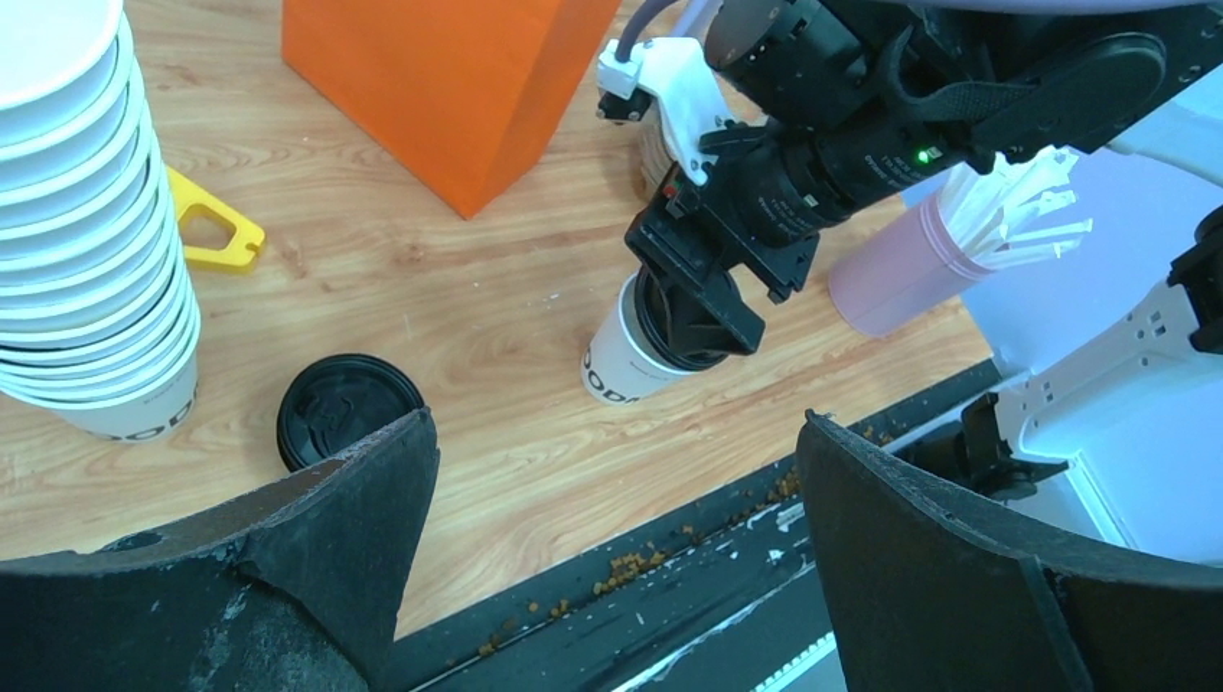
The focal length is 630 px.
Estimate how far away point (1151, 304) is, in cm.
40.7
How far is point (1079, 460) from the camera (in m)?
0.81
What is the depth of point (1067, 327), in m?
0.80
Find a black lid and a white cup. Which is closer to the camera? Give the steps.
Black lid: at (349, 395), depth ≈ 41.3 cm
White cup: at (36, 159), depth ≈ 16.1 cm
Comparison: 16.1 < 41.3
Closer to the camera: white cup
